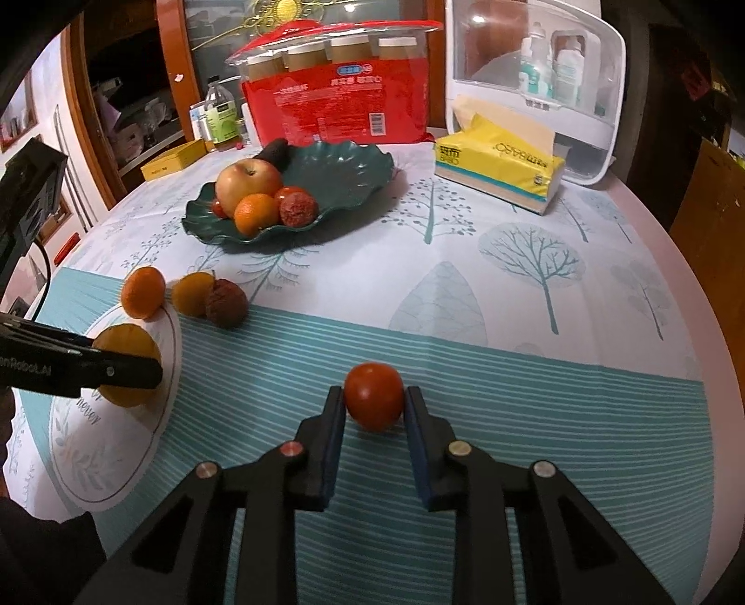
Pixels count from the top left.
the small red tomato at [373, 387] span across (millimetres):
24
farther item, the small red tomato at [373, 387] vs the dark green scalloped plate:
dark green scalloped plate
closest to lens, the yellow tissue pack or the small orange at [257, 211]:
small orange
